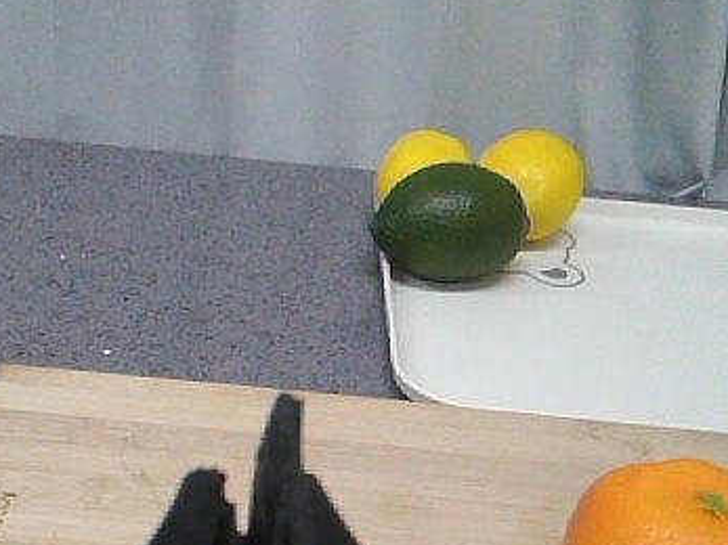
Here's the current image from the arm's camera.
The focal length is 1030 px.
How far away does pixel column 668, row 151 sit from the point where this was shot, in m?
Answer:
Its depth is about 0.764 m.
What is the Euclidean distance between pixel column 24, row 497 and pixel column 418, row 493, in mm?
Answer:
Around 150 mm, point to point.
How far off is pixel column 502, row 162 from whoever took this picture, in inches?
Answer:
Roughly 25.2 in from the viewpoint.
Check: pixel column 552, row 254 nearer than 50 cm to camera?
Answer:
No.
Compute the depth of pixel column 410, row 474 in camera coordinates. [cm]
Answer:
Estimated at 41.2 cm.
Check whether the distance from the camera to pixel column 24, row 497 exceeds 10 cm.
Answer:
Yes.
